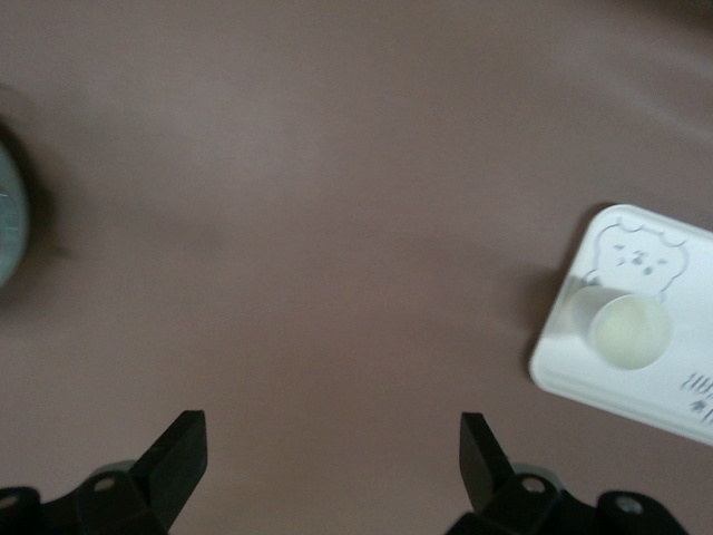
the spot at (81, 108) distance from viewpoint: 469 millimetres
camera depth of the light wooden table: no light wooden table in view
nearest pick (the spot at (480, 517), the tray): the spot at (480, 517)
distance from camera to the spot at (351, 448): 528 millimetres
